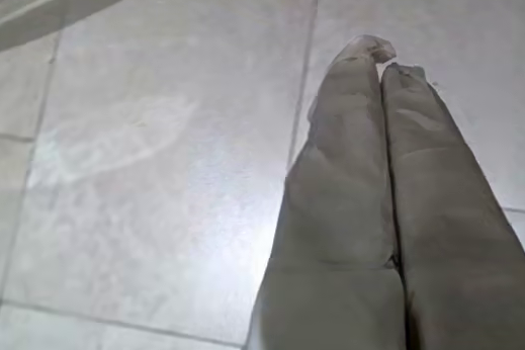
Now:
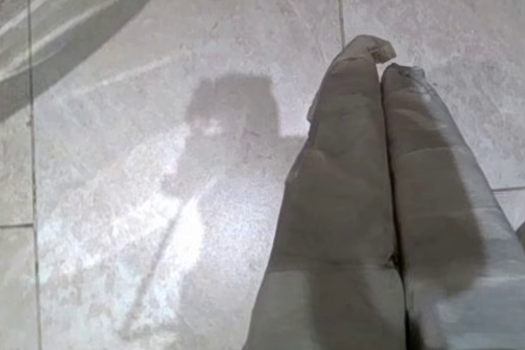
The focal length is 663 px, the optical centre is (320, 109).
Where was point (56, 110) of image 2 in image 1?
[73, 56]
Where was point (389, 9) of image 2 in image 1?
[354, 26]
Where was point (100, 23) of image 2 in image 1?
out of view
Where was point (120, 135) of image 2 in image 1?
[116, 84]
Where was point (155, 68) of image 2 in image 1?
[155, 37]
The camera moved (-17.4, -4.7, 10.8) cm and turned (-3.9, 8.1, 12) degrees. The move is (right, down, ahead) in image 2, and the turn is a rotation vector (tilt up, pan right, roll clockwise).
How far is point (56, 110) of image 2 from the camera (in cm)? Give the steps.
Same point in image 1: (73, 56)
Lens distortion: small
Without the rotation = (73, 56) rotated by (3.9, -8.1, -12) degrees = (-53, 72)
Parallax in x = -53 - 56 = -109 px
Pixels from centre = -53 - 320 = -373 px
Depth = (focal length · move right - pixels from centre · move ahead) / parallax = (663 · (-17.4) - (-373) · 10.8) / (-109) = (-11536.2 - (-4028.4)) / (-109) = -7507.8 / (-109) = 68.9 cm
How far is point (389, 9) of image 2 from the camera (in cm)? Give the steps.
Same point in image 1: (354, 26)
Lens distortion: small
Without the rotation = (354, 26) rotated by (3.9, -8.1, -12) degrees = (237, -16)
Parallax in x = 237 - 389 = -152 px
Pixels from centre = 237 - 320 = -83 px
Depth = (focal length · move right - pixels from centre · move ahead) / parallax = (663 · (-17.4) - (-83) · 10.8) / (-152) = (-11536.2 - (-896.4)) / (-152) = -10639.8 / (-152) = 70.0 cm
